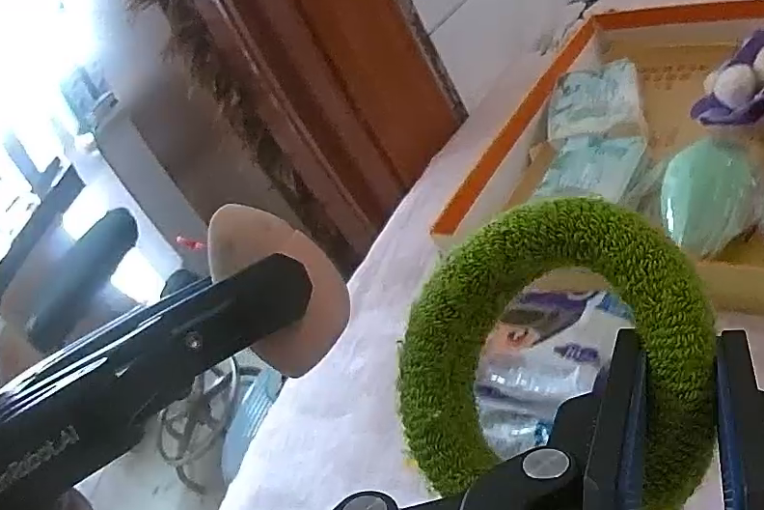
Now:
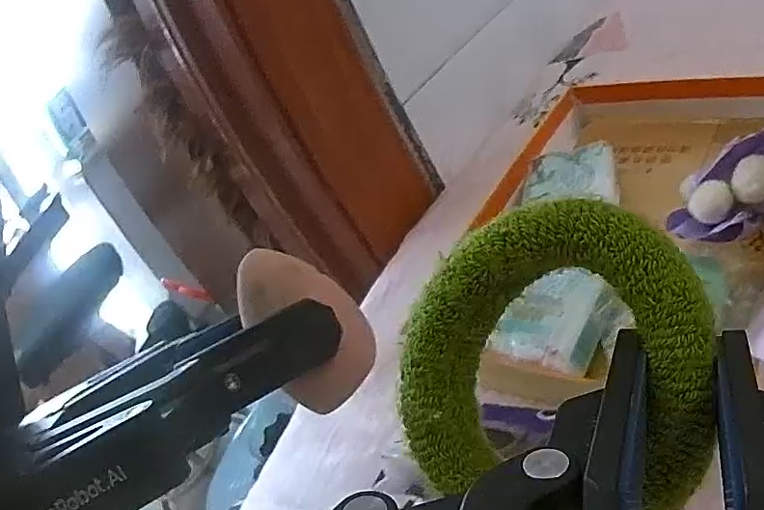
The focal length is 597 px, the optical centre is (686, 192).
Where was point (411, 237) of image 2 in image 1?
[435, 161]
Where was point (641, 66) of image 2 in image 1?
[658, 1]
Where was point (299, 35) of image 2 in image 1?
out of view
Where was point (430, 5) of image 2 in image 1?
out of view
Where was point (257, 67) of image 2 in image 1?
out of view
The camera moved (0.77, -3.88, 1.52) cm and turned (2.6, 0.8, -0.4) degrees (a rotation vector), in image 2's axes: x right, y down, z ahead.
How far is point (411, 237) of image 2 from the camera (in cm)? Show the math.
Same point in image 1: (435, 161)
Lens distortion: too large to triangulate
Estimated depth: about 40.2 cm
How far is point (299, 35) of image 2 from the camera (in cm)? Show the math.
Same point in image 1: out of view, so can't triangulate
Estimated depth: about 31.7 cm
